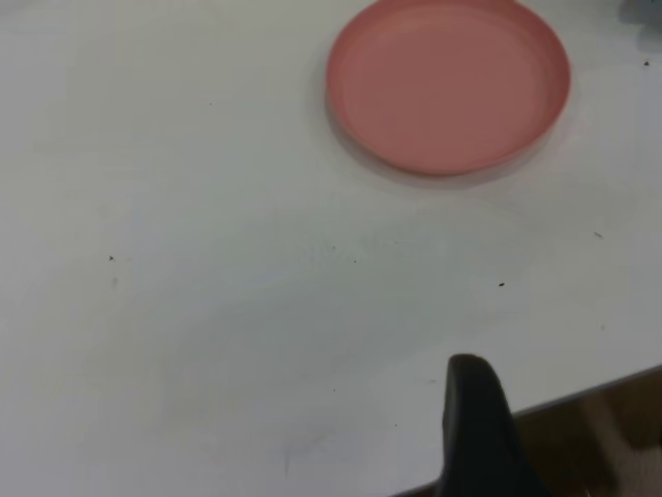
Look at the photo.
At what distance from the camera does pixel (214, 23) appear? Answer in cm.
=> 59.0 cm
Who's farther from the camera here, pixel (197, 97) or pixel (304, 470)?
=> pixel (197, 97)
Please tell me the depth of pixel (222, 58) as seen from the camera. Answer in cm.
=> 57.0 cm
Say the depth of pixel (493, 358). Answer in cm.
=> 43.2 cm
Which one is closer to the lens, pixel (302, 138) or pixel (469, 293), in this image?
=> pixel (469, 293)
